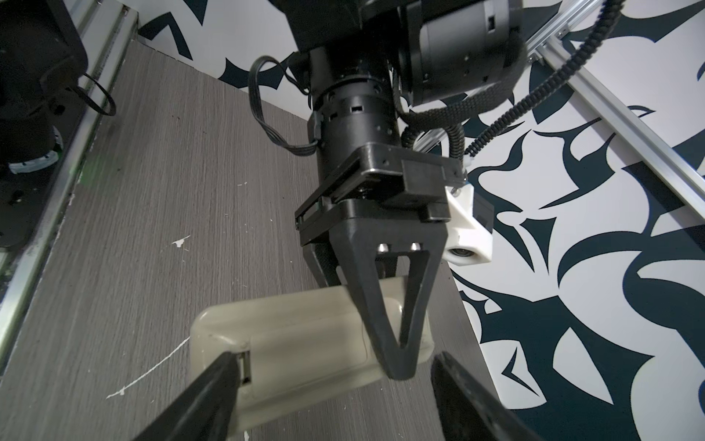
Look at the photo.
**Question:** distance camera pixel [557, 384]
1) 19 in
2) 9 in
3) 4 in
**Answer:** 1)

**Question:** Can you see whether pixel [622, 365] or pixel [61, 32] is farther from the camera?
1) pixel [61, 32]
2) pixel [622, 365]
**Answer:** 2)

**Question:** What's the camera's distance to pixel [265, 391]?
1) 2 in
2) 4 in
3) 3 in
**Answer:** 2)

**Question:** What's the z-distance of pixel [96, 363] from the camera?
1) 8 in
2) 18 in
**Answer:** 1)

**Question:** How far away from the viewer does pixel [199, 371] sit?
1) 4 in
2) 8 in
**Answer:** 1)

**Question:** How far would I have to move to get from pixel [265, 391] to pixel [199, 371] in a straight line? Round it.
**Answer:** 1 in

**Question:** Estimate the distance that separates pixel [557, 384] and pixel [622, 365].
1) 4 in
2) 3 in
**Answer:** 1)

